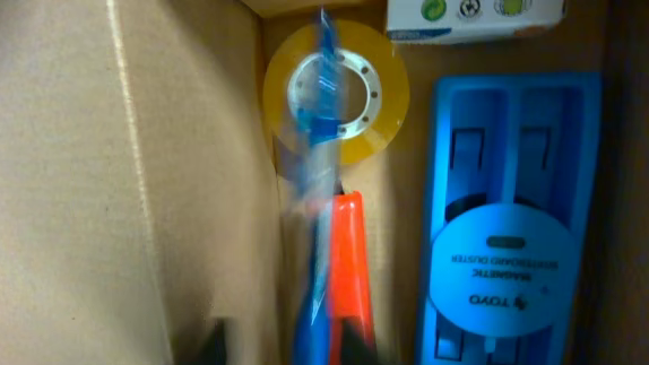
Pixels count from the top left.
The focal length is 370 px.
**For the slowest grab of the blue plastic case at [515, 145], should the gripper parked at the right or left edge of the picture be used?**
left

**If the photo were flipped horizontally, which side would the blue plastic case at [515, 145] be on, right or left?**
left

